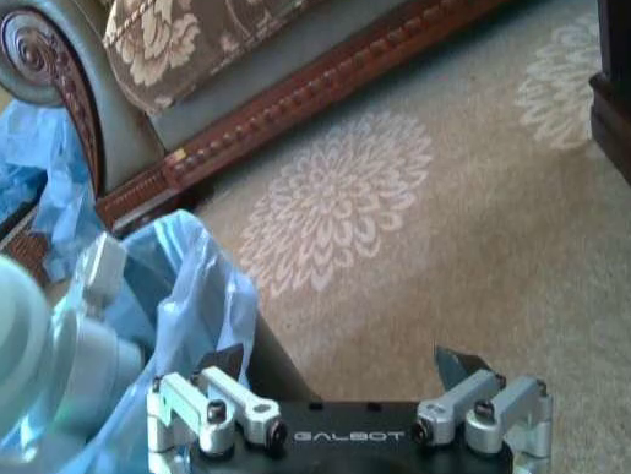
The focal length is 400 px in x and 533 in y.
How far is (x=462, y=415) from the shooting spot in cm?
13.5

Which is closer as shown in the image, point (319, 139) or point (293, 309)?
point (293, 309)

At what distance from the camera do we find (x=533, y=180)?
0.595 m

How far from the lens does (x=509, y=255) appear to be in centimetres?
54.0

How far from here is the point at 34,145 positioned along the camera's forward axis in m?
1.352

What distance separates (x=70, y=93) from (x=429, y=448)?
1.101 meters

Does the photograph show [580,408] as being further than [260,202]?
No

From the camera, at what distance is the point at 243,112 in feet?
3.170

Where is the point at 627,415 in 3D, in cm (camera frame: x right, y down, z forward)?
(29.2, 12.5, 37.3)

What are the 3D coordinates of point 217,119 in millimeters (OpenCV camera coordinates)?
(-246, -221, 993)

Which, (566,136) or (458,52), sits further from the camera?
(458,52)

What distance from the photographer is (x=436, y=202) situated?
67.4 centimetres

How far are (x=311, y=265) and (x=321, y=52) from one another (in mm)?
389

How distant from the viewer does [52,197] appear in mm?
1285

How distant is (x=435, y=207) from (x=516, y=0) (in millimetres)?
564

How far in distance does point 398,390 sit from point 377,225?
263 millimetres

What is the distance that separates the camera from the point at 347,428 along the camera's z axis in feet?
0.426

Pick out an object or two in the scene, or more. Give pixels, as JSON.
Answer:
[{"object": "small round black trash bin", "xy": [282, 368]}]
